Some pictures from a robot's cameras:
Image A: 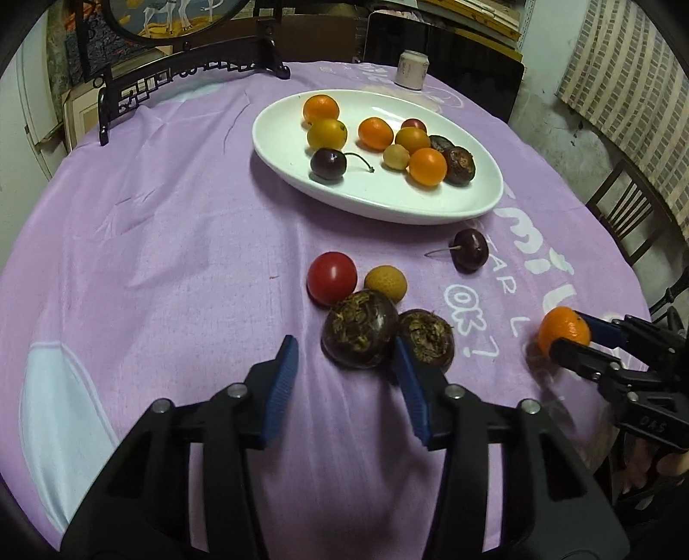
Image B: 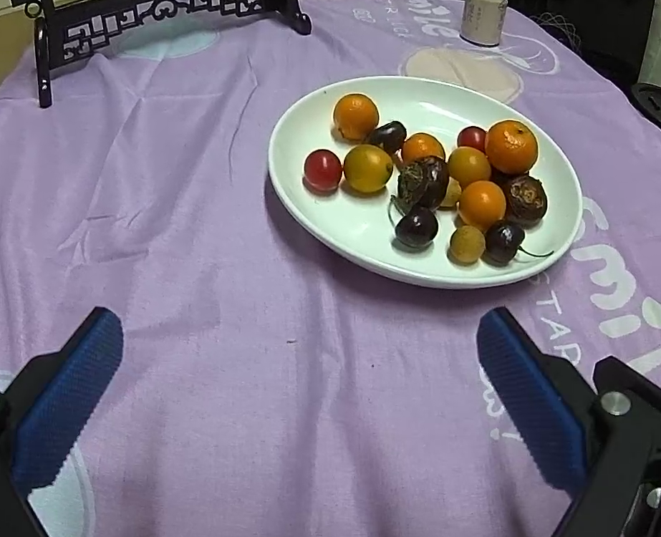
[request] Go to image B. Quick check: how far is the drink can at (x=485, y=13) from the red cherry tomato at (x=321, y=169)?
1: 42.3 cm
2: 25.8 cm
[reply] 1
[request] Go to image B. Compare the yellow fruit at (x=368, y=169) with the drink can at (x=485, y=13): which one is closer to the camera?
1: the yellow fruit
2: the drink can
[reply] 1
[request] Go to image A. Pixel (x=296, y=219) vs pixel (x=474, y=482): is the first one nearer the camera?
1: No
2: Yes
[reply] 1
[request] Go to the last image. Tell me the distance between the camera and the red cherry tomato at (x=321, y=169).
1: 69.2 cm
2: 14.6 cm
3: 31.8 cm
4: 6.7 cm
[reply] 3
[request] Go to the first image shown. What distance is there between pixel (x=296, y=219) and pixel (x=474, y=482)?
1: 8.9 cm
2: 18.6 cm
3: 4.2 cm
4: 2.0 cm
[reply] 2
